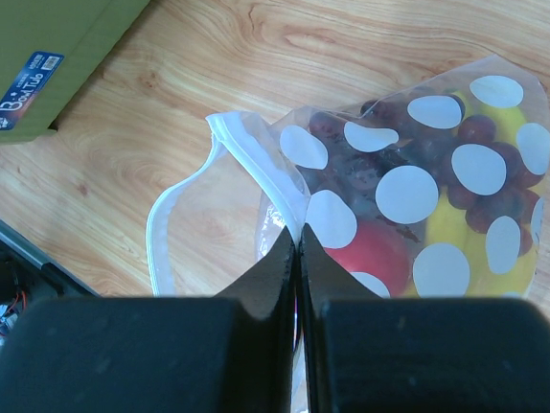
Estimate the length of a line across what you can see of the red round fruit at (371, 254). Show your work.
Physical size ≈ 2.5 cm
Edges: (362, 272), (387, 226)
Apparent size = √((387 − 362)² + (272 − 226)²) = 52 px
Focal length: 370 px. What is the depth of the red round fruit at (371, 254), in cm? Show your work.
Distance = focal length × physical size / apparent size = 370 × 2.5 / 52 = 17.8 cm
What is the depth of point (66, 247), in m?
0.48
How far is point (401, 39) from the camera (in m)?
0.28
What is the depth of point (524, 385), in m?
0.03
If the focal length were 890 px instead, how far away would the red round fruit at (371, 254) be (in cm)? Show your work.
Distance = focal length × physical size / apparent size = 890 × 2.5 / 52 = 42.8 cm
